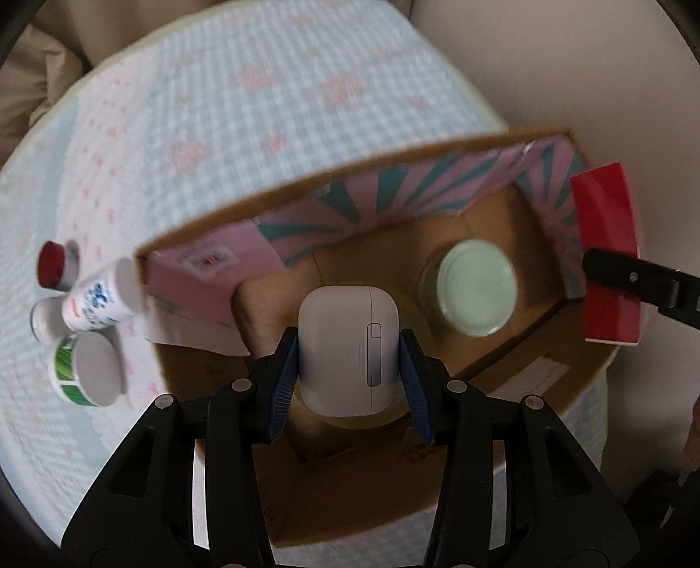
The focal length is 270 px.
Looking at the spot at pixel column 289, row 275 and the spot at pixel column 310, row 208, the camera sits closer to the spot at pixel column 310, row 208.
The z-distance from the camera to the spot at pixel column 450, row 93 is twenty-four centimetres.
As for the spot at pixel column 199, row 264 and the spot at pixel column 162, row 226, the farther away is the spot at pixel column 162, row 226.
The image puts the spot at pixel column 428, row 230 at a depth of twenty-one centimetres.
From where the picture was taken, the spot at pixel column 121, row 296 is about fifteen centimetres away.
